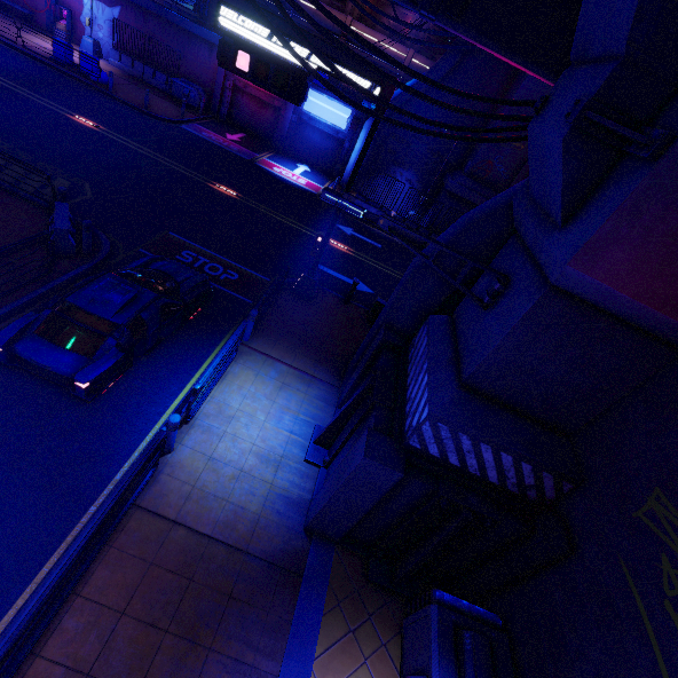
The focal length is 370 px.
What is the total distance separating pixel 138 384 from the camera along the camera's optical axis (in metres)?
8.45

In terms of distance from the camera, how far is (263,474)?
7928mm

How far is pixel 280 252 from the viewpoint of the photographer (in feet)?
51.7

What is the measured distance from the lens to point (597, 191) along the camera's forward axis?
416 centimetres

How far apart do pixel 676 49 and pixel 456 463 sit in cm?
569

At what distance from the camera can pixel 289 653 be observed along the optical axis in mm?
5922

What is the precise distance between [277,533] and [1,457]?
201 inches

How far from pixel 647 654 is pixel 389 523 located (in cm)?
368

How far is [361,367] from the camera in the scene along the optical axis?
30.7 feet

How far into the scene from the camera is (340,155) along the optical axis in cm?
2706

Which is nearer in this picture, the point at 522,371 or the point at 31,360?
the point at 522,371

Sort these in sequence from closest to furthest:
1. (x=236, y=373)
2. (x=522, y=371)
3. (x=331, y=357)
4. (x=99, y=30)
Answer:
(x=522, y=371)
(x=236, y=373)
(x=331, y=357)
(x=99, y=30)

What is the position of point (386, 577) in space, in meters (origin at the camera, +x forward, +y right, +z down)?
(7.32, 0.92, 4.67)

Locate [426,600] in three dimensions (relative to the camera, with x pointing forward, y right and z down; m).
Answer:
(6.46, 1.50, 4.50)

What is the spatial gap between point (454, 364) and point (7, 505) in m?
7.74

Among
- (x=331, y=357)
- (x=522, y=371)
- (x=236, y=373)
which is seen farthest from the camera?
(x=331, y=357)

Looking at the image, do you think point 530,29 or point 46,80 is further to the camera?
point 46,80

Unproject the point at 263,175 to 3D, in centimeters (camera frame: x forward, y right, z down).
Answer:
(2187, -457, -991)

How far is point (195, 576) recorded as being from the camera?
6.14 metres

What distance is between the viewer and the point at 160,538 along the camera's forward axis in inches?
249

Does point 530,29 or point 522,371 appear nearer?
point 522,371

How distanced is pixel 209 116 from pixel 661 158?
96.1 ft

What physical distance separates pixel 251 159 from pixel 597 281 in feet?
76.9
